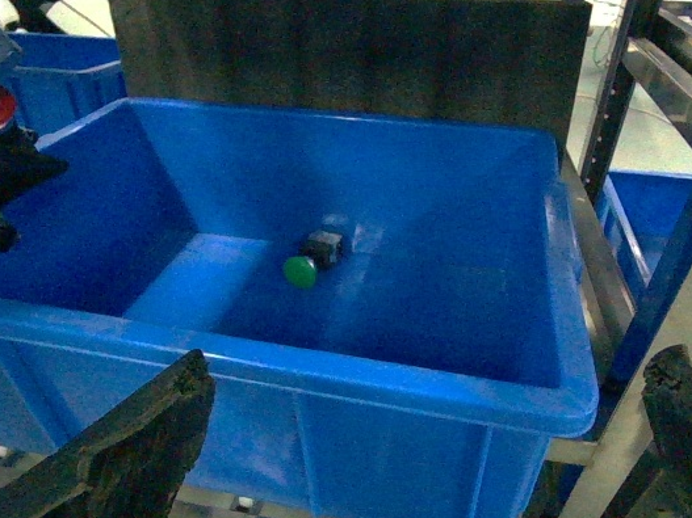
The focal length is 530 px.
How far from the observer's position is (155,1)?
1.780 ft

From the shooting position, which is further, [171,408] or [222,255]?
[222,255]

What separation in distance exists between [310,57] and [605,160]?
0.662 m

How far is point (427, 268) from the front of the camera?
58.4cm

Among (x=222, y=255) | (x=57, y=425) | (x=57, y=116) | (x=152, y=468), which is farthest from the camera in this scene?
(x=57, y=116)

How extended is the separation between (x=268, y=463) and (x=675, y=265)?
27.4 cm

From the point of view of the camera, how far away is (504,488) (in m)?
0.284

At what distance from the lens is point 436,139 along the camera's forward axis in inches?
20.16

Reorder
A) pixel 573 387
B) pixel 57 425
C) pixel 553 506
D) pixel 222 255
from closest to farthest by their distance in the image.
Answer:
pixel 573 387 < pixel 57 425 < pixel 553 506 < pixel 222 255

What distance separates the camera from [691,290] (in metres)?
0.288

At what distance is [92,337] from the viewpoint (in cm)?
28.0

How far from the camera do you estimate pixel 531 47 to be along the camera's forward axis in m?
0.465

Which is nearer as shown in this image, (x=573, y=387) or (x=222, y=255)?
(x=573, y=387)

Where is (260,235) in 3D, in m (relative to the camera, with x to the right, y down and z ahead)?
(-0.103, -0.030, 0.641)

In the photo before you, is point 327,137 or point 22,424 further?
point 327,137

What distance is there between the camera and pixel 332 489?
32.8 centimetres

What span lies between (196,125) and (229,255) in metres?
0.151

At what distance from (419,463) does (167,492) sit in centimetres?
22.2

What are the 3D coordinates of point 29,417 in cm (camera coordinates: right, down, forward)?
(-21.6, 10.9, 37.3)

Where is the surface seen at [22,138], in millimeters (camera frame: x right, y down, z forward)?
(-222, -84, 372)

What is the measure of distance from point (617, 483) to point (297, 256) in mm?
388

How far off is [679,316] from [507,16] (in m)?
0.303

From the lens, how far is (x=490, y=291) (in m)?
0.549
